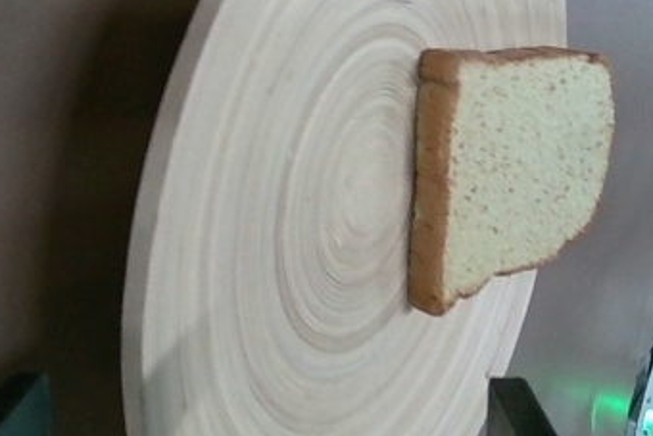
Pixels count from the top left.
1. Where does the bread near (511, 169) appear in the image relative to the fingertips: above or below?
The bread near (511, 169) appears above the fingertips in the image.
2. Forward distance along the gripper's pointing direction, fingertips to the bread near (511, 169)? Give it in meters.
In the gripper's forward direction, the gap from the tips to the bread near (511, 169) measures 0.185 meters.
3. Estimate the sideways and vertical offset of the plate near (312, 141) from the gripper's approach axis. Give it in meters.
To line the gripper up with the plate near (312, 141) in its own frame, it should move 0.008 meters to the right and 0.043 meters up.
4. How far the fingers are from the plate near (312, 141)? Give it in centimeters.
Measured from the fingertips, the plate near (312, 141) is 10.7 centimeters away.
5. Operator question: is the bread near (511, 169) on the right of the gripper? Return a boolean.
True
